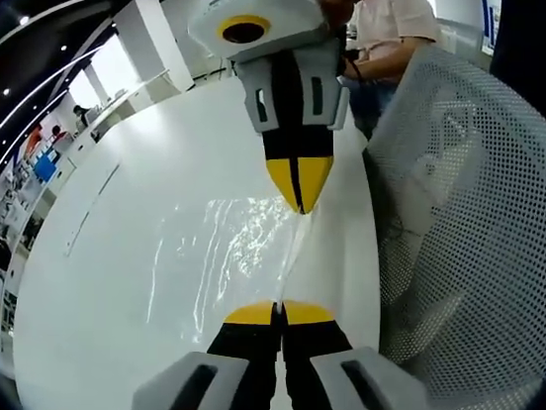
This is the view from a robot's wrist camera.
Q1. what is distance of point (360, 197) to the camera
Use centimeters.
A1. The camera is 21.0 cm from point (360, 197).

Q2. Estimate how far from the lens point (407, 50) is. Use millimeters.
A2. Depth: 449 mm.

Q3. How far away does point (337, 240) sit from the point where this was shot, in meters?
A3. Point (337, 240) sits about 0.188 m away.

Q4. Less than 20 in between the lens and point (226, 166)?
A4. yes

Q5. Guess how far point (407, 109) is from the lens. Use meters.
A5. I'd estimate 0.173 m.

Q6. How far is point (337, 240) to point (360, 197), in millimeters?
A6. Roughly 57 mm.

